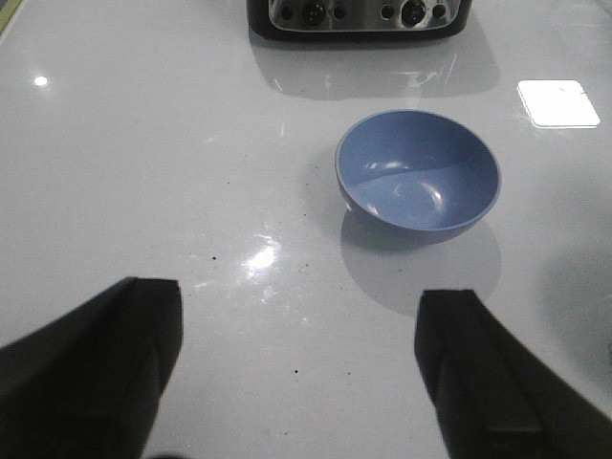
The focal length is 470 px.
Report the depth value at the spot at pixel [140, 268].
388 mm
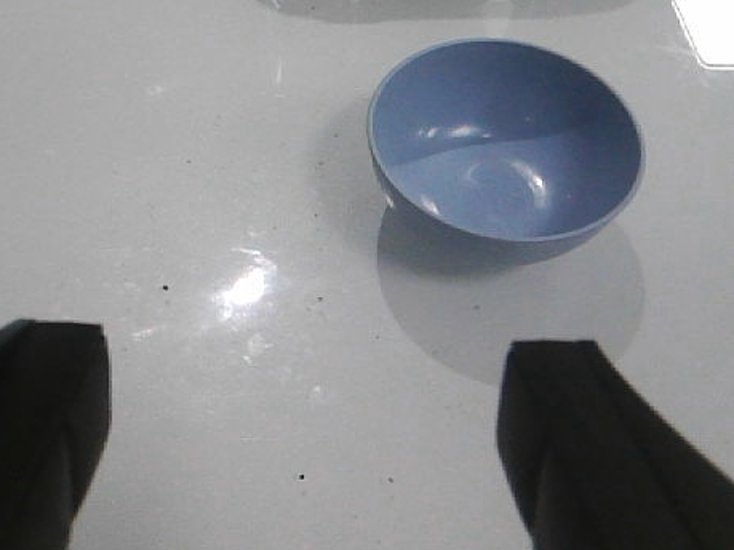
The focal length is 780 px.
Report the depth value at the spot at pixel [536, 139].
444 mm
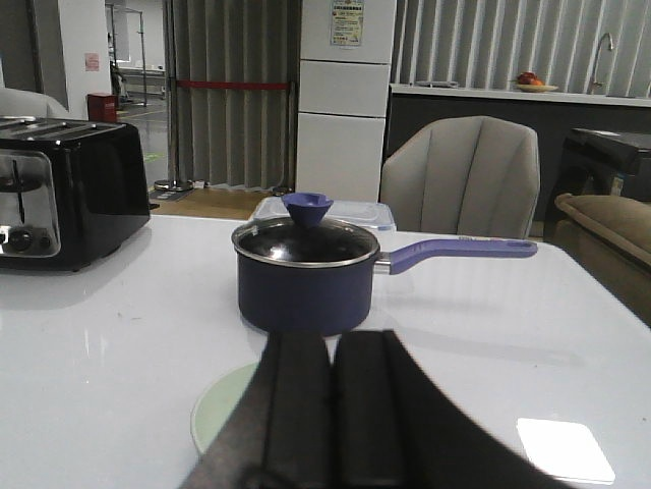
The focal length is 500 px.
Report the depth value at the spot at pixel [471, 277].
740 mm
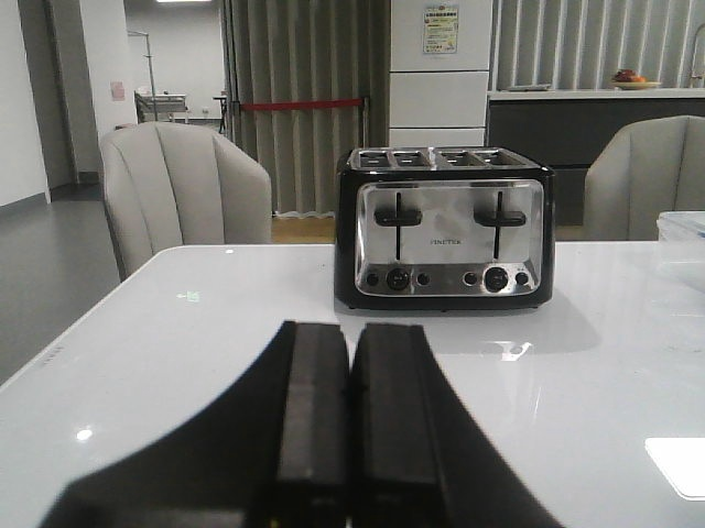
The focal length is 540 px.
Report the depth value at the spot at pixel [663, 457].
404 mm
